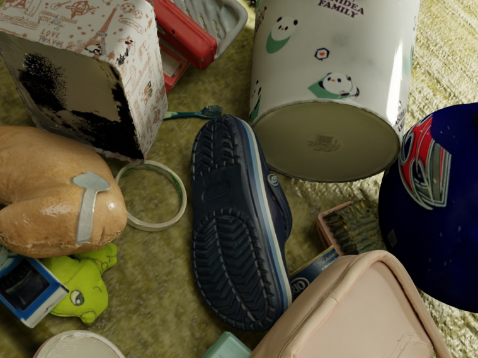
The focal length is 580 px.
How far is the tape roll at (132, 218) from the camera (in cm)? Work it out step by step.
Endpoints: (116, 183), (183, 183)
Physical size ≈ 7.6 cm
Apparent size = 183 − 116 = 67 px
Depth = focal length × physical size / apparent size = 580 × 7.6 / 67 = 65.8 cm
